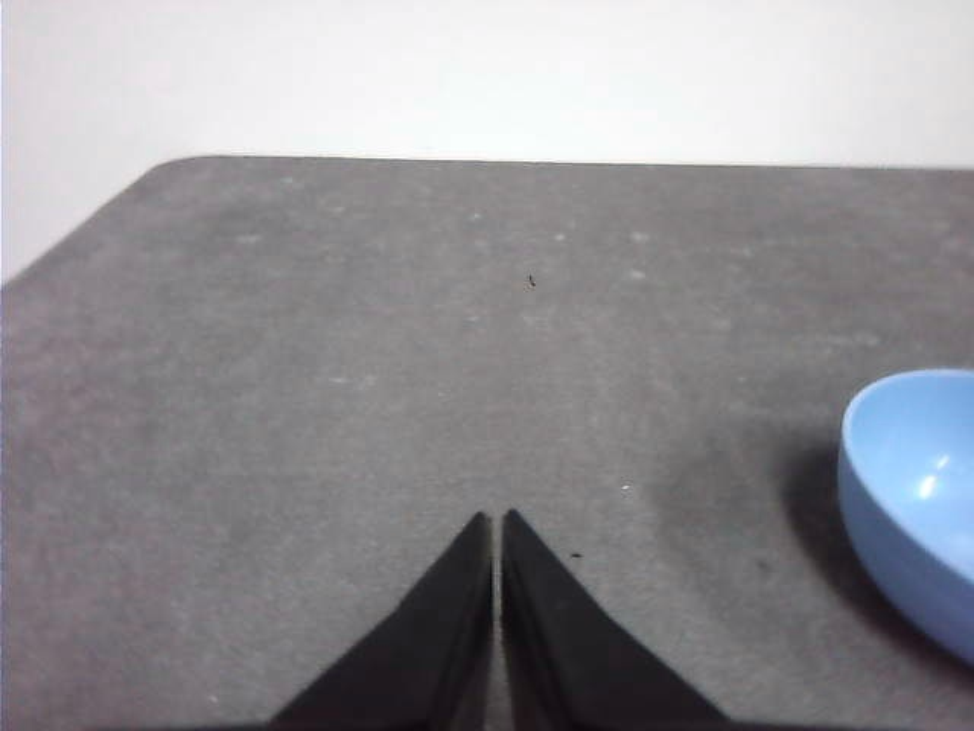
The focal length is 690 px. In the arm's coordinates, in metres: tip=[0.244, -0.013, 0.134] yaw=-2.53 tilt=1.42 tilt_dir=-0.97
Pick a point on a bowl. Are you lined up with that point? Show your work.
Bowl: pixel (907, 425)
Spot straight below the gripper: below the image
Offset right in the image: about 0.172 m
Offset up in the image: about 0.146 m
Image right, in the arm's axes = (cos(yaw), sin(yaw)) = (cos(-2.53), sin(-2.53)) = (-0.819, -0.574)
Image up, in the arm's axes = (-sin(yaw), cos(yaw)) = (0.574, -0.819)
Move = offset right * image right + offset up * image up = 0.172 * (-0.819, -0.574) + 0.146 * (0.574, -0.819) = (-0.057, -0.218) m
Goal = tip + move = (0.244, -0.013) + (-0.057, -0.218) = (0.187, -0.231) m
Length of the move = sqrt((-0.057)^2 + (-0.218)^2) = 0.225 m
Lined up (within 0.02 m)? 0.225 >= 0.02, so no
